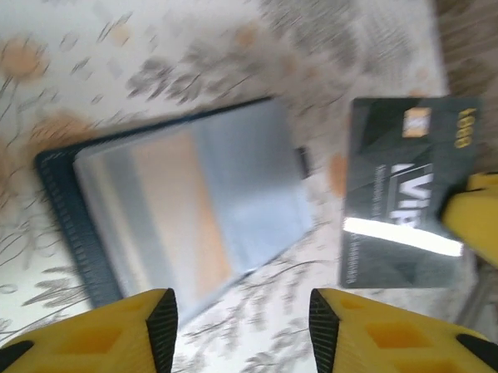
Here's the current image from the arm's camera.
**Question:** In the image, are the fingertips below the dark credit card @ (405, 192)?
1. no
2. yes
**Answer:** 2.

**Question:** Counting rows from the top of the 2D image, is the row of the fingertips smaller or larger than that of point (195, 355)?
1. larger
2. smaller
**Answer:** 2.

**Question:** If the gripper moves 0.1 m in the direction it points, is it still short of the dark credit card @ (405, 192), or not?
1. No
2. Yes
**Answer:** 1.

